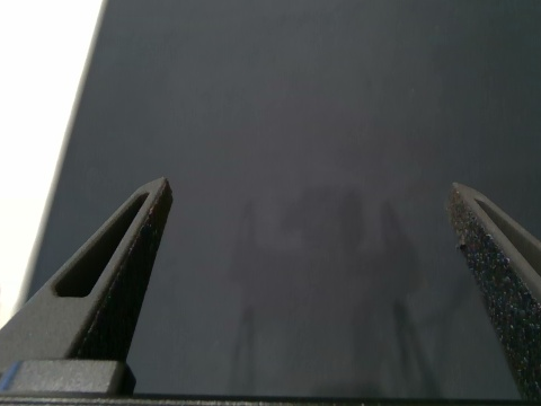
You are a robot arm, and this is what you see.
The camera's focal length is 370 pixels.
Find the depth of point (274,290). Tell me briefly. Roughly 26.4 cm from the viewpoint.
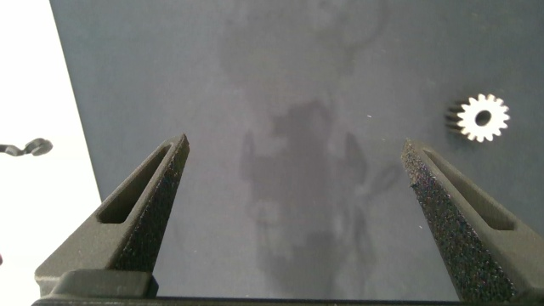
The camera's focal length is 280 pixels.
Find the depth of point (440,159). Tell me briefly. Roughly 10.7 cm from the viewpoint.
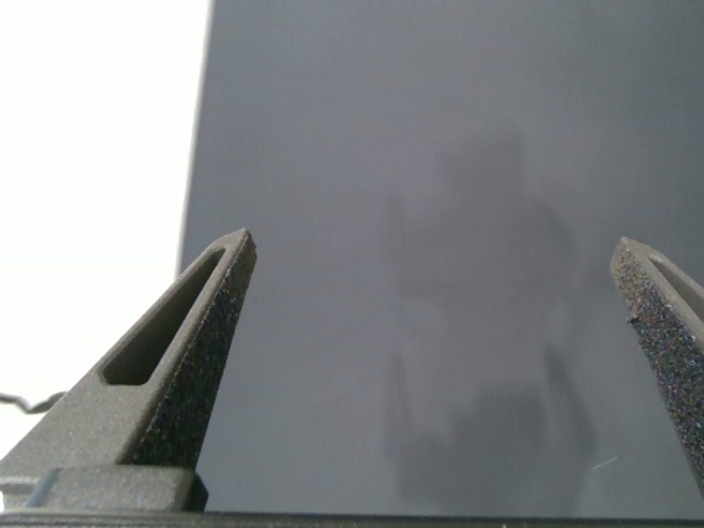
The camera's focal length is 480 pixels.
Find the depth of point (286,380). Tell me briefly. Roughly 34.3 cm from the viewpoint.
